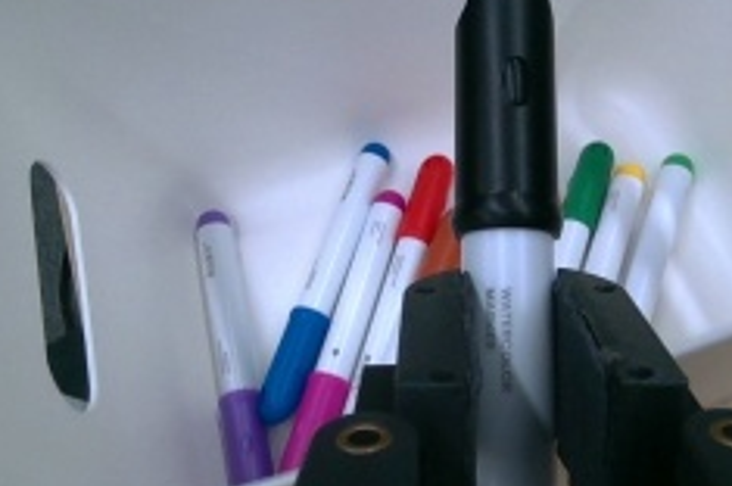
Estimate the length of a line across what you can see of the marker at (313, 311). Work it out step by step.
Actual span ~ 13.0 cm
Edge pixels: (268, 424), (379, 147)
Apparent span = sqrt((379 - 268)**2 + (424 - 147)**2) = 298 px
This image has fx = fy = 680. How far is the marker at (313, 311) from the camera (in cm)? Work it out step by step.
Depth = focal length * actual span / apparent span = 680 * 13.0 / 298 = 29.7 cm
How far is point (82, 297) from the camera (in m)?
0.21
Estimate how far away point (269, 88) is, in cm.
27.1
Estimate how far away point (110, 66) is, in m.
0.23
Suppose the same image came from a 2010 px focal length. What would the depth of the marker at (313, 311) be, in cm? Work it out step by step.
Depth = focal length * actual span / apparent span = 2010 * 13.0 / 298 = 87.7 cm
